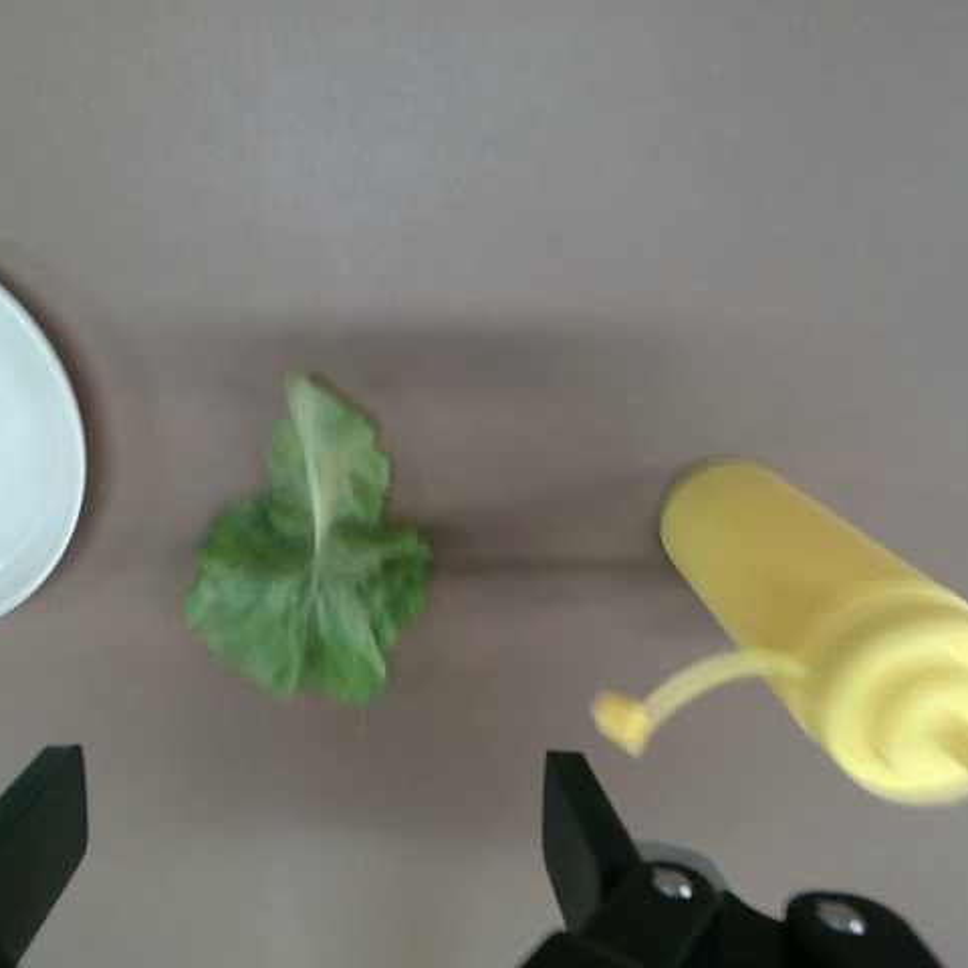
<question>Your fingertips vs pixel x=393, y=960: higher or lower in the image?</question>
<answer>Higher.</answer>
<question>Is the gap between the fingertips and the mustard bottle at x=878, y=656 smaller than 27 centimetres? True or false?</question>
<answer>True.</answer>
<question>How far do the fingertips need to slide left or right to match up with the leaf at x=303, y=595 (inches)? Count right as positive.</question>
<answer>-0.9</answer>
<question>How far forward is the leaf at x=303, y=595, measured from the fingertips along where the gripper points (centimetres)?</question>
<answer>22.0</answer>
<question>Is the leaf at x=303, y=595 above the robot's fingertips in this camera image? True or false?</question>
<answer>True.</answer>
